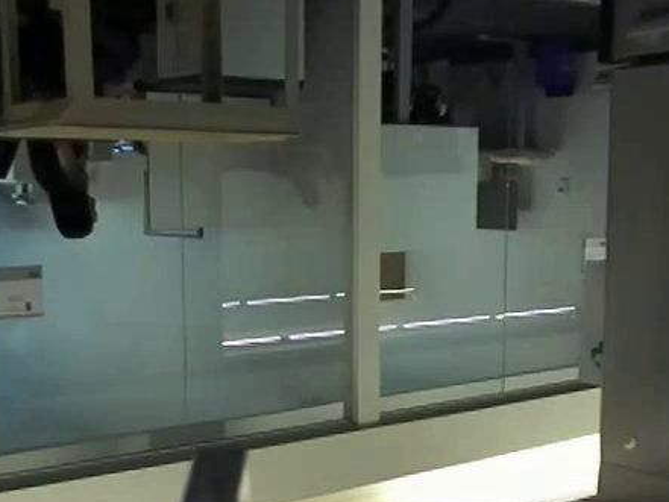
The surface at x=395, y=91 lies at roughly 5.9 meters from the camera.
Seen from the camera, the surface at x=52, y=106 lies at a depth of 4.4 meters.
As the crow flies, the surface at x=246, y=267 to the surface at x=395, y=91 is 1.3 meters.
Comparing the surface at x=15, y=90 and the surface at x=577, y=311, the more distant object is the surface at x=577, y=311.
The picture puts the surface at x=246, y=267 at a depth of 5.4 meters.
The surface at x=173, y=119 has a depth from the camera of 4.5 meters.
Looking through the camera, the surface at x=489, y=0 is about 6.1 meters away.
